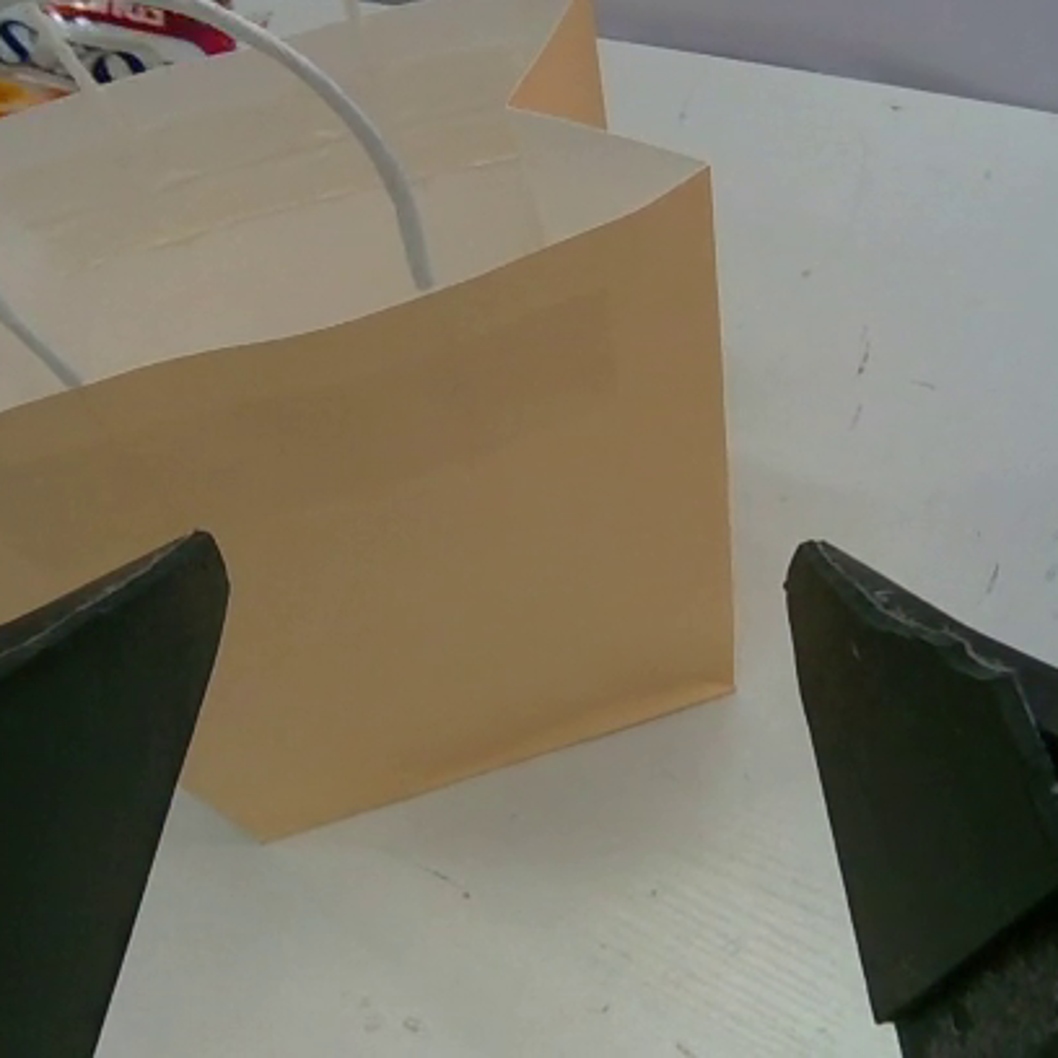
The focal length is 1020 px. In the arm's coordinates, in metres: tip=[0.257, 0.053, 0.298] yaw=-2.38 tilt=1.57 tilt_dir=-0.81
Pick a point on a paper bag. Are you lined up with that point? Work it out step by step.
Paper bag: at (457, 486)
Going straight down, the gripper lands at: (645, 980)
Gap right in the picture ≈ -0.032 m
Gap up in the picture ≈ 0.080 m
Picture right, in the arm's axes = (cos(yaw), sin(yaw)) = (cos(-2.38), sin(-2.38)) = (-0.724, -0.690)
Picture up, in the arm's axes = (-sin(yaw), cos(yaw)) = (0.690, -0.724)
Move = gap right * picture right + gap up * picture up = -0.032 * (-0.724, -0.690) + 0.080 * (0.690, -0.724) = (0.078, -0.036) m
Goal = tip + move = (0.257, 0.053) + (0.078, -0.036) = (0.335, 0.017) m
Distance to move = sqrt(0.078^2 + (-0.036)^2) = 0.086 m
Lined up (within 0.02 m)? 0.086 >= 0.02, so no
